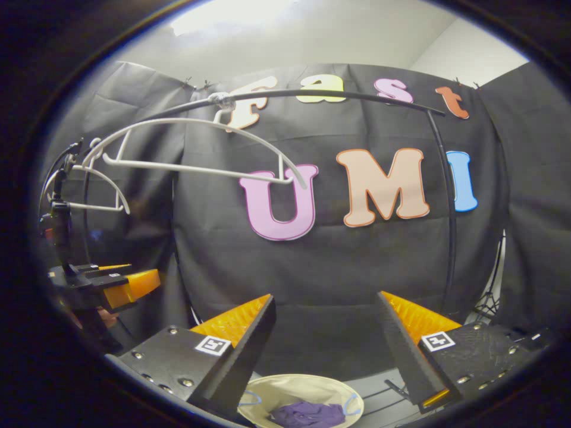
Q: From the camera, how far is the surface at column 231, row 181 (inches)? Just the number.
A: 28.8
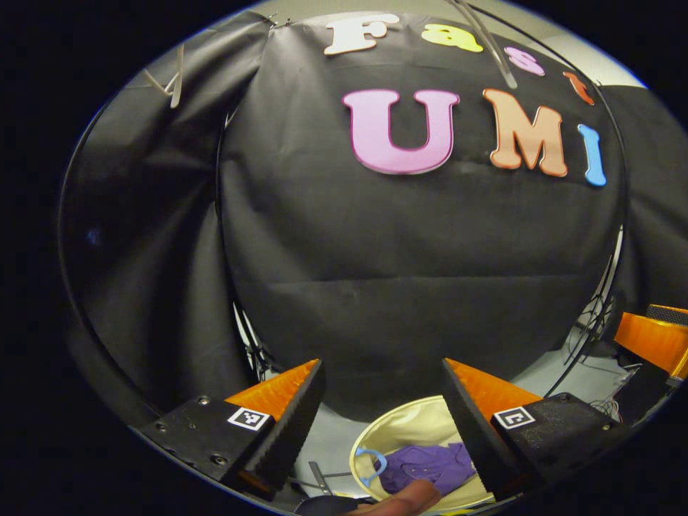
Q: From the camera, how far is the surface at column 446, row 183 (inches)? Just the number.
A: 19.0
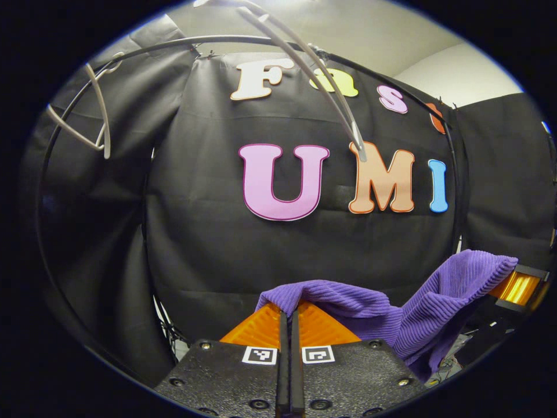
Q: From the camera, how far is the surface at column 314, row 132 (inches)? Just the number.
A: 23.4
